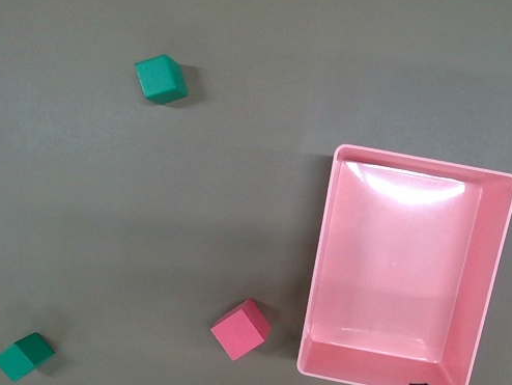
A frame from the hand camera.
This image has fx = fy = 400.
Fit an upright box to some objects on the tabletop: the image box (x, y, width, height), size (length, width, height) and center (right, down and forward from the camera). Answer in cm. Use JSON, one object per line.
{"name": "green cube", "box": [135, 55, 54, 49], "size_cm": [5.3, 5.3, 4.8], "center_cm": [-13.0, -16.0, 63.8]}
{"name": "pink cube", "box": [211, 299, 60, 61], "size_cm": [6.9, 6.5, 6.0], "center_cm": [-1.9, 20.7, 61.8]}

